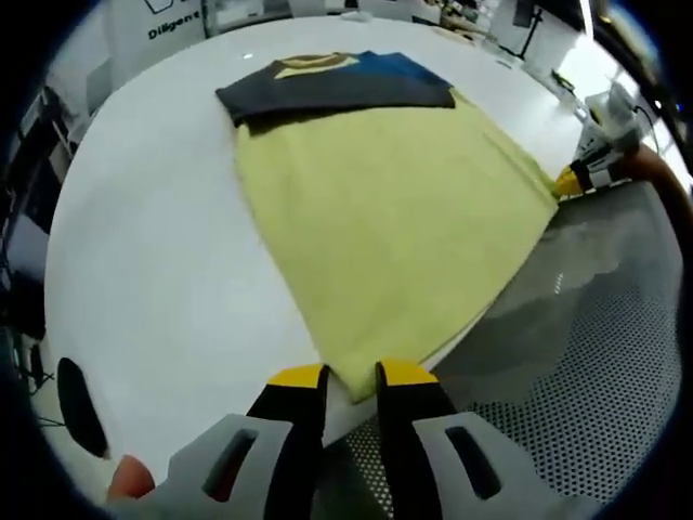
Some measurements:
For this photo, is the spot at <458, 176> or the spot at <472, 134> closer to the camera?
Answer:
the spot at <458, 176>
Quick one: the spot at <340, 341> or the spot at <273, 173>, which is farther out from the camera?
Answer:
the spot at <273, 173>
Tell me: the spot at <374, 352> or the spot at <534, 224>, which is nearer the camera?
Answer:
the spot at <374, 352>
